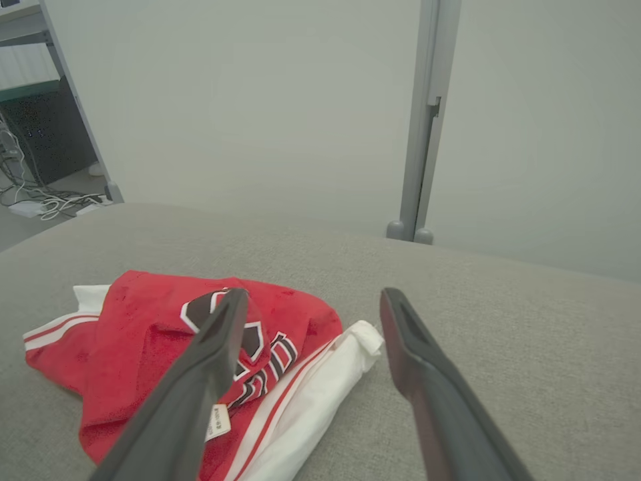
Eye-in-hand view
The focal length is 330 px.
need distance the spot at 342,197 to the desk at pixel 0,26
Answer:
around 130.0 centimetres
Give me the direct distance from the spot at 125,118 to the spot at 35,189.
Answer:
around 126.7 centimetres
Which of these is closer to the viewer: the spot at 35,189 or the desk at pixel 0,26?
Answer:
the desk at pixel 0,26
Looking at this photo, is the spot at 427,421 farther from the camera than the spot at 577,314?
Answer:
no
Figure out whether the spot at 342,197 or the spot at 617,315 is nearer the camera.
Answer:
the spot at 617,315
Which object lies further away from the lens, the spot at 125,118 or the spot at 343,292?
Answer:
the spot at 125,118
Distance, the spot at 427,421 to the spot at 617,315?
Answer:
around 36.6 centimetres
